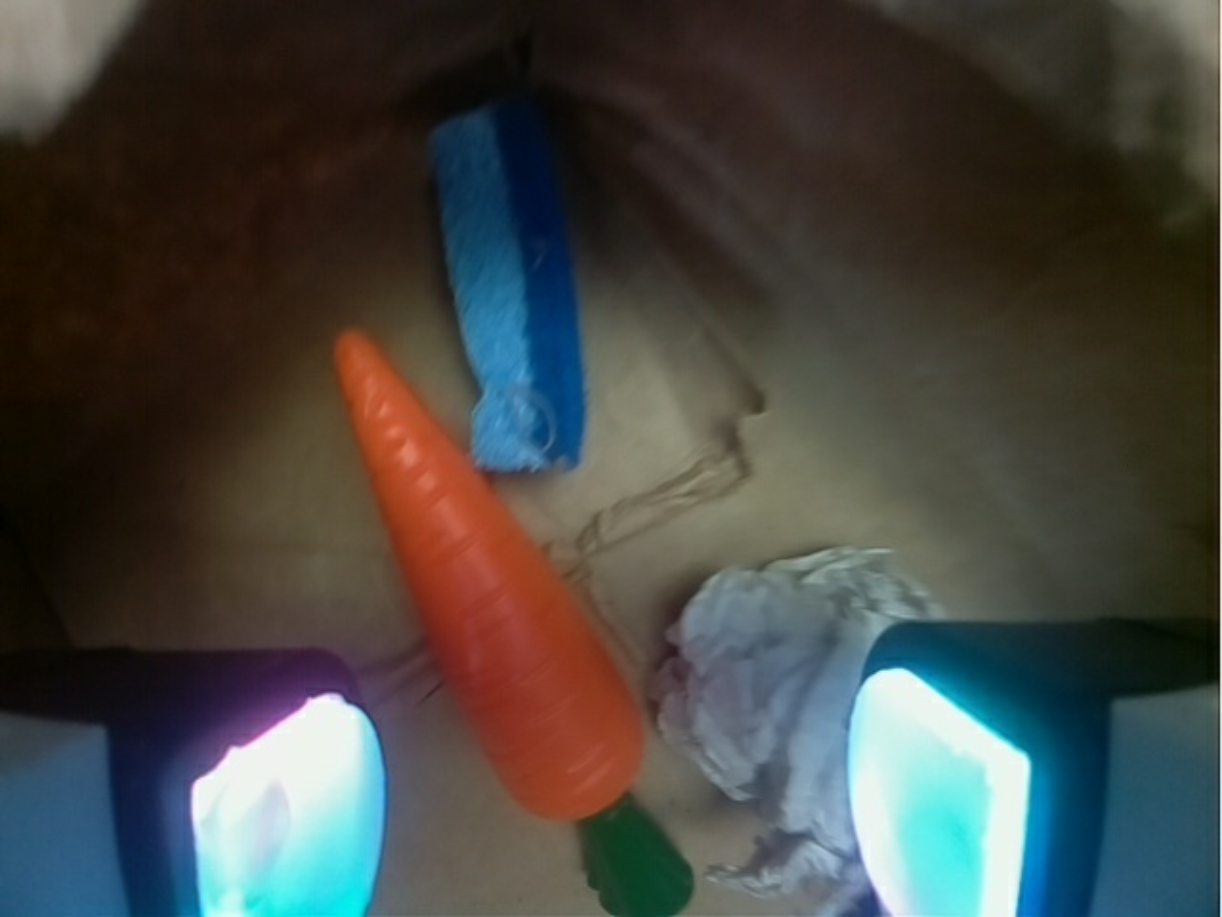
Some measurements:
The true length of the carrot at (495, 595), not its pixel size, is 0.095 meters.
In this image, the depth of the crumpled white paper ball at (783, 698) is roughly 0.105 meters.
In reality, the carrot at (495, 595) is 0.024 meters wide.
The real-world distance between the crumpled white paper ball at (783, 698) and the carrot at (495, 595) is approximately 0.052 meters.
